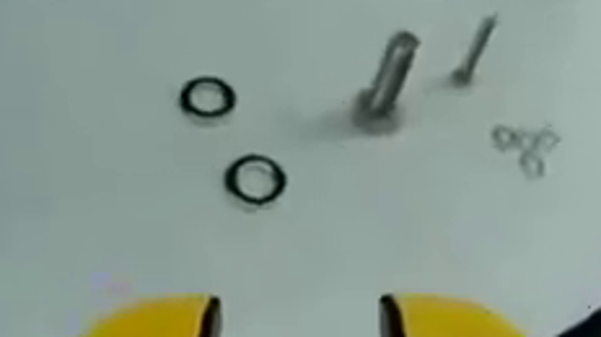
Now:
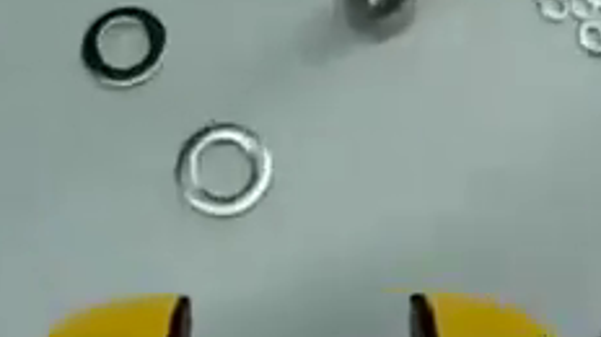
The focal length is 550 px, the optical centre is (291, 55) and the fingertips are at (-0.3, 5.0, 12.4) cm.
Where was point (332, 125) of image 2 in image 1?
[333, 175]
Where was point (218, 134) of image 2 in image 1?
[256, 163]
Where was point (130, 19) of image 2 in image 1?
[214, 85]
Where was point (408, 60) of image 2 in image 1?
[392, 152]
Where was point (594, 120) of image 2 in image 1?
[525, 217]
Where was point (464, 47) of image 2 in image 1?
[434, 153]
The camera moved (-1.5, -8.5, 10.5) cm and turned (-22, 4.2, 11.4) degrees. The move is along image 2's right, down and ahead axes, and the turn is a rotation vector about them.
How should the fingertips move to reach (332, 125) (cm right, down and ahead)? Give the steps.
Same point in image 1: (333, 175)
Lens distortion: small
With the camera's turn undone = (333, 175) rotated by (22, -4.2, -11.4) degrees = (294, -44)
Disparity in y = -44 − 125 = -169 px
Pixels from centre = -44 − 55 = -99 px
Depth = (focal length × move down − pixels from centre × move ahead) ÷ disparity = (550 × (-8.5) − (-99) × 10.5) ÷ (-169) = (-4675 − (-1039.5)) ÷ (-169) = -3635.5 ÷ (-169) = 21.5 cm
Right of the camera = (x − centre x) × depth ÷ focal length = (332 − 291) × 21.5 ÷ 550 = 1.6 cm
Down from the camera = (y − centre y) × depth ÷ focal length = (125 − 55) × 21.5 ÷ 550 = 2.7 cm
Offset = (right, down, depth) − fingertips = (1.6, 2.7, 21.5) − (-0.3, 5.0, 12.4) = (1.9, -2.3, 9.1) cm
Between the fingers? no
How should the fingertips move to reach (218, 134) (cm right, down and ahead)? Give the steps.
Same point in image 1: (256, 163)
Lens distortion: small
With the camera's turn undone = (256, 163) rotated by (22, -4.2, -11.4) degrees = (216, -41)
Disparity in y = -41 − 134 = -175 px
Pixels from centre = -41 − 55 = -96 px
Depth = (focal length × move down − pixels from centre × move ahead) ÷ disparity = (550 × (-8.5) − (-96) × 10.5) ÷ (-175) = (-4675 − (-1008)) ÷ (-175) = -3667 ÷ (-175) = 21.0 cm
Right of the camera = (x − centre x) × depth ÷ focal length = (218 − 291) × 21.0 ÷ 550 = -2.8 cm
Down from the camera = (y − centre y) × depth ÷ focal length = (134 − 55) × 21.0 ÷ 550 = 3.0 cm
Offset = (right, down, depth) − fingertips = (-2.8, 3.0, 21.0) − (-0.3, 5.0, 12.4) = (-2.5, -2.0, 8.6) cm
Between the fingers? no
